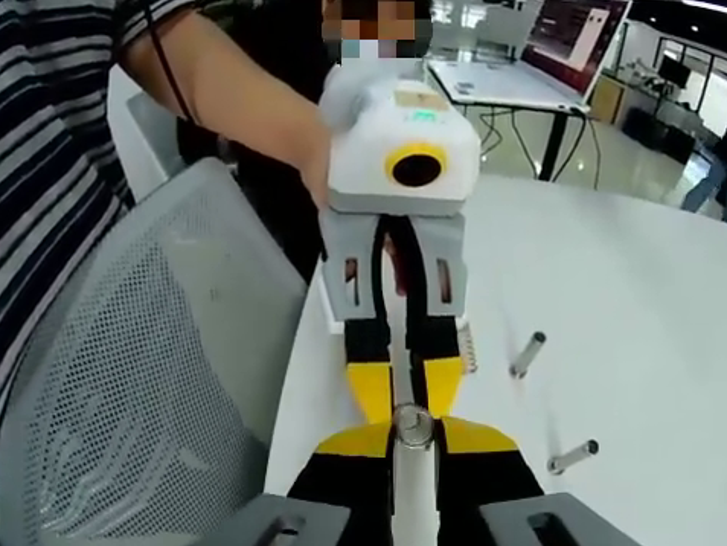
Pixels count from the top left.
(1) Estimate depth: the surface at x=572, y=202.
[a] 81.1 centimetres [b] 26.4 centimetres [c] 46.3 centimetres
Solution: c
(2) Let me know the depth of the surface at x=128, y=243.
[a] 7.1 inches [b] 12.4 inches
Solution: a
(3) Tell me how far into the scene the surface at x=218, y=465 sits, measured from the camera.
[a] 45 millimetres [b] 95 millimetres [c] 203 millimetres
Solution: c
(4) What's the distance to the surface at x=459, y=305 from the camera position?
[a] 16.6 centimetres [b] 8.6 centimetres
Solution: a
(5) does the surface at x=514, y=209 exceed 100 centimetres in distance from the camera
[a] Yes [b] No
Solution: b
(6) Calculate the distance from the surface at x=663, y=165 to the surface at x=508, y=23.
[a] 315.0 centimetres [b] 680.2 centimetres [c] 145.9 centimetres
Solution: a
